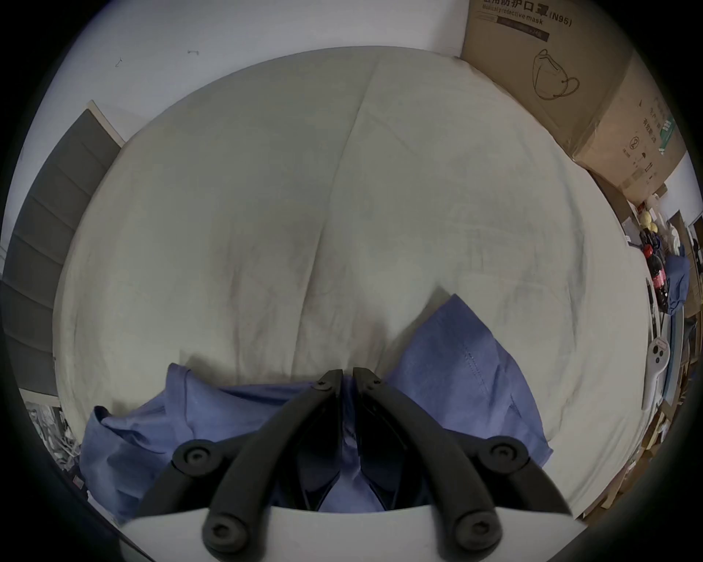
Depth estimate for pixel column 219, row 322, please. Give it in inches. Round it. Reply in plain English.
Pixel column 219, row 322 lies at roughly 4 in from the camera.

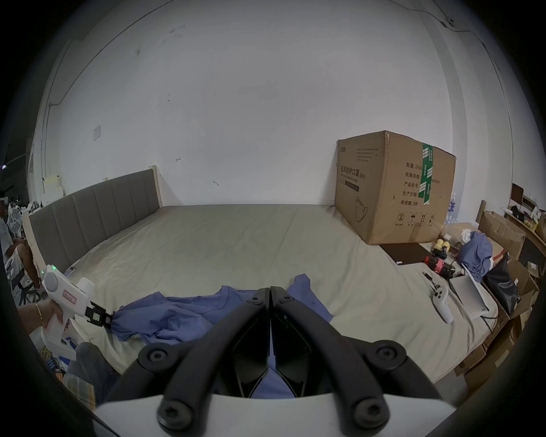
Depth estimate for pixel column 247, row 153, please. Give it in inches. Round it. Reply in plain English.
Pixel column 247, row 153 lies at roughly 43 in from the camera.

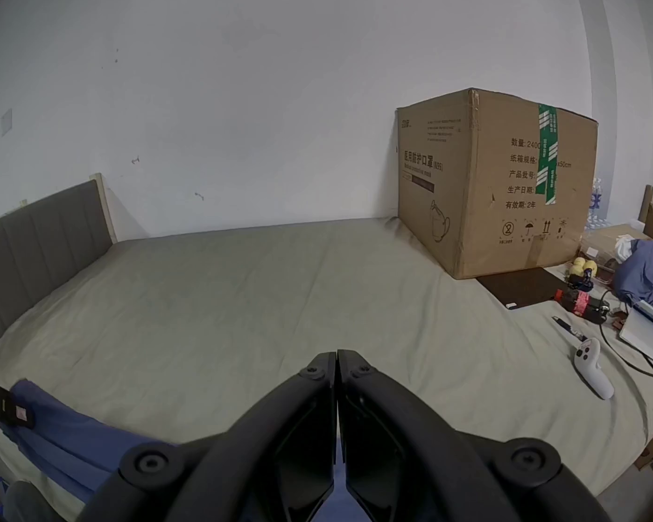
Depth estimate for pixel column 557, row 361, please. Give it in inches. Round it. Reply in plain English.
Pixel column 557, row 361 lies at roughly 14 in from the camera.

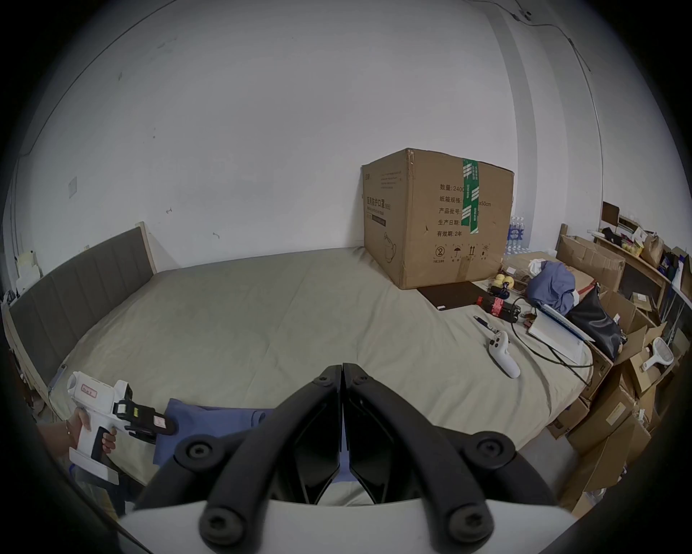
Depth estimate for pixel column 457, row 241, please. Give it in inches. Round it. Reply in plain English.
Pixel column 457, row 241 lies at roughly 27 in from the camera.

